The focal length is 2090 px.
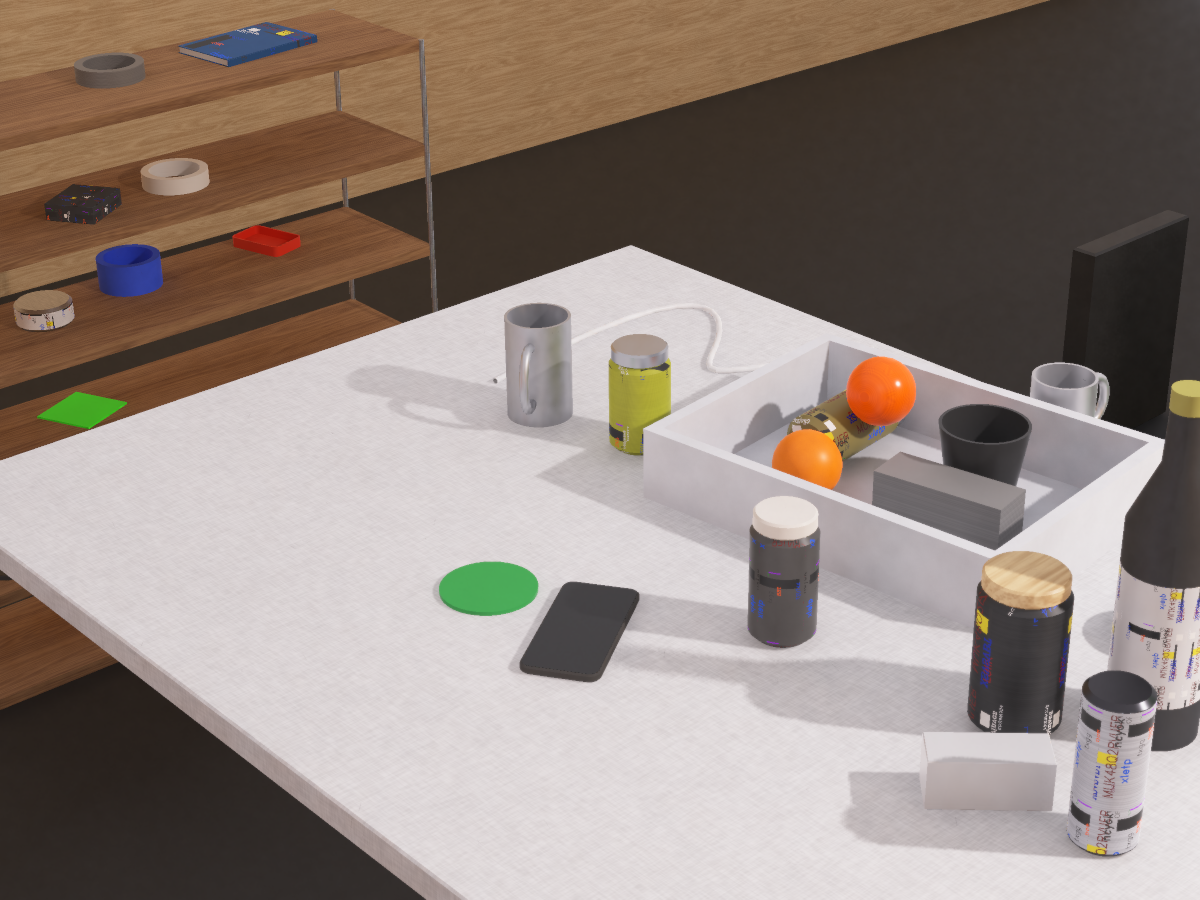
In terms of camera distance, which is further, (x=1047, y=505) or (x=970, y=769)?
(x=1047, y=505)

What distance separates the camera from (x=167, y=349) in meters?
4.305

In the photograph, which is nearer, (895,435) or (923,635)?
(923,635)

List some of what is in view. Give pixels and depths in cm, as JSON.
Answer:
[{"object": "jar", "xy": [783, 571], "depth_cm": 176.7}, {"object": "phone", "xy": [580, 632], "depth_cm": 182.0}]

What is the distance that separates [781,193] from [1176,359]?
4.024 ft

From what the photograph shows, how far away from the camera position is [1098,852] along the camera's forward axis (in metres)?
1.542

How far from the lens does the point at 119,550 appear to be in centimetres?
197.6

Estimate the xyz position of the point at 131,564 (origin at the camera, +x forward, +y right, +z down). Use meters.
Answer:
(1.952, -0.437, 0.107)

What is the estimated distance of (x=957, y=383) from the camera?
211.3 cm

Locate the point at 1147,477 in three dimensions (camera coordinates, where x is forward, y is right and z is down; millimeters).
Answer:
(1971, 515, 26)

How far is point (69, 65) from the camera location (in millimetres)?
4487

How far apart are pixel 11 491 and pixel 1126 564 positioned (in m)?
1.098

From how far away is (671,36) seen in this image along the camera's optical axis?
18.449ft

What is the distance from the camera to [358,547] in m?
1.975

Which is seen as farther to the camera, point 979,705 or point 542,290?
point 542,290

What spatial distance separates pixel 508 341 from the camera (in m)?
2.174

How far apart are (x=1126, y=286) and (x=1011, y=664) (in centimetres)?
223.0

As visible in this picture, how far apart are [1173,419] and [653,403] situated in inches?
25.93
